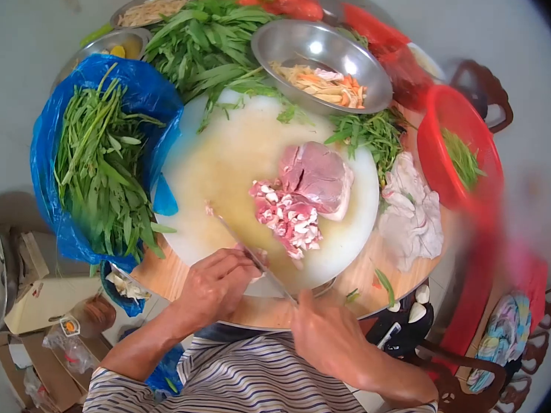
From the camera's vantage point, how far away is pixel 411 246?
0.389m

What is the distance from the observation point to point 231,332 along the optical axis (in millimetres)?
429

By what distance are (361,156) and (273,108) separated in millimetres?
200

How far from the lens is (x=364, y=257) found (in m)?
0.418

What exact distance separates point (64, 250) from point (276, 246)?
14.08 inches

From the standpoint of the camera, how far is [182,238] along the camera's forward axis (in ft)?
1.118

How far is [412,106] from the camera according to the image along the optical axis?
1.779 feet

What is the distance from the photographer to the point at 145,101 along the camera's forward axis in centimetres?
31.7

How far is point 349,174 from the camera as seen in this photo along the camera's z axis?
1.280 ft

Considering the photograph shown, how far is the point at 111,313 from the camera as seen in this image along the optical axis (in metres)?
0.844

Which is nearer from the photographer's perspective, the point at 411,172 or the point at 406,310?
the point at 411,172

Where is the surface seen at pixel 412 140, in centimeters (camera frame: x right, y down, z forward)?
(37.2, -17.3, 51.3)

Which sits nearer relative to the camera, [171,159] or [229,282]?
[229,282]

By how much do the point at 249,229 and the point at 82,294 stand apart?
1611 millimetres

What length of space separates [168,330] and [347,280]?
32.3 cm

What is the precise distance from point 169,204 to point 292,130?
0.857 ft

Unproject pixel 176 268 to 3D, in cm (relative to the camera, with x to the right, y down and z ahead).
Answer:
(-16.9, 10.8, 36.1)

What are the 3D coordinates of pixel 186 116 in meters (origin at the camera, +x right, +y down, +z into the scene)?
(-0.168, -0.175, 0.392)

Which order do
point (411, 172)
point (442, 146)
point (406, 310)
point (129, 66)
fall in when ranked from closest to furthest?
point (129, 66)
point (442, 146)
point (411, 172)
point (406, 310)

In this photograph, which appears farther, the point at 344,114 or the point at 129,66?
the point at 344,114

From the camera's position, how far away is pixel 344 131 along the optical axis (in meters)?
0.418

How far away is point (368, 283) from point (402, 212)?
0.156m

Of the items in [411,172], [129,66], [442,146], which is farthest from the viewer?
[411,172]
